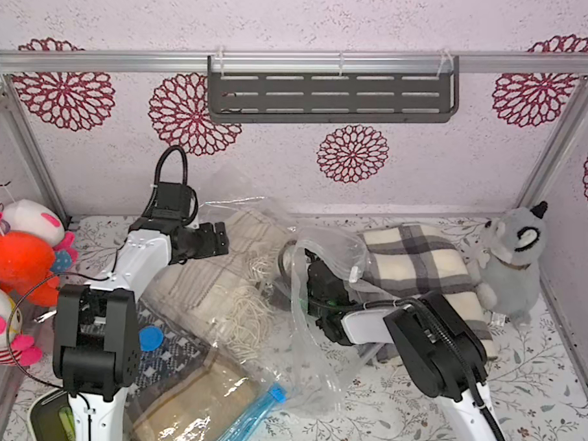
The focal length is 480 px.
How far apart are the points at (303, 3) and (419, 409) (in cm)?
78.3
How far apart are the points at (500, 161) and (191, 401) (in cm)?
90.1
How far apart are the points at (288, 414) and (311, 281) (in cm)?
25.4
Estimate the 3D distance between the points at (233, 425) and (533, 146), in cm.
92.3
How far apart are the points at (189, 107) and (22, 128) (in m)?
0.36
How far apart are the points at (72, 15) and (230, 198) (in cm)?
51.7
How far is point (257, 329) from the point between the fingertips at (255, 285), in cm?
11.3
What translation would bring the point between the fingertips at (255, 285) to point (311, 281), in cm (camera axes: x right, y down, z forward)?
11.0, -1.3, -15.8
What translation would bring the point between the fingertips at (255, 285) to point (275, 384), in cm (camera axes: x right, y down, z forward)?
4.2, 17.9, -16.5
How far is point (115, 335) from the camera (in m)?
0.59
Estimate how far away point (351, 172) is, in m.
1.20
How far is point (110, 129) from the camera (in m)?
1.08
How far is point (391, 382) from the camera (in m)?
0.95
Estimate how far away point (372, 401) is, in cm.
92.1
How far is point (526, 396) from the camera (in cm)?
93.3
